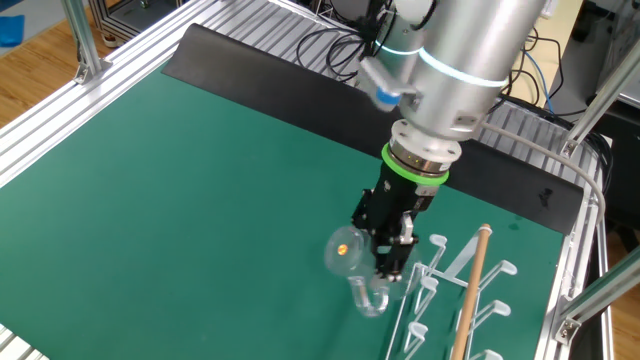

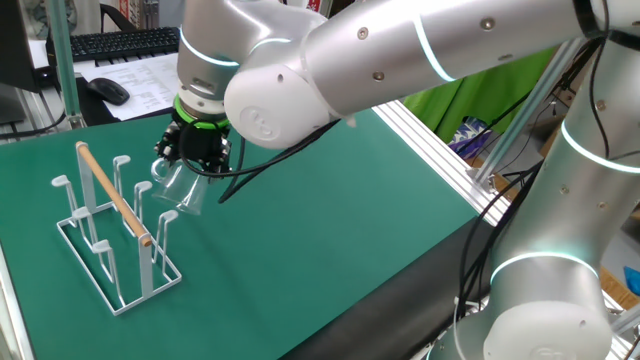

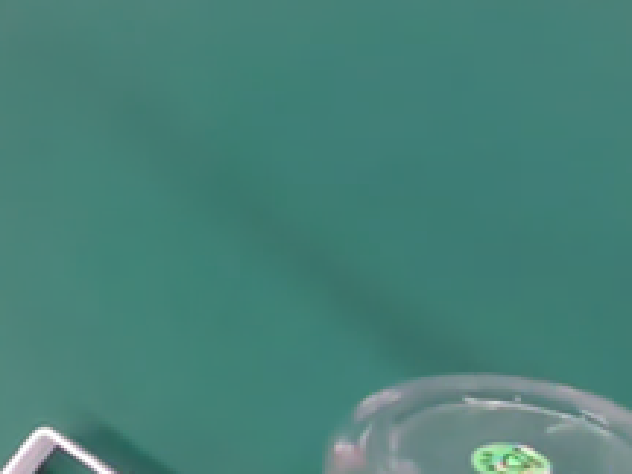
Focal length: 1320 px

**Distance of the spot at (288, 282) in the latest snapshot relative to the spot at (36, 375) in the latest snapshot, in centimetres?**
approximately 9.3 centimeters

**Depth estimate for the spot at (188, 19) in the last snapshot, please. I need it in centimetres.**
approximately 51.2 centimeters

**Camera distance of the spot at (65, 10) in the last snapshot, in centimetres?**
approximately 52.6 centimeters

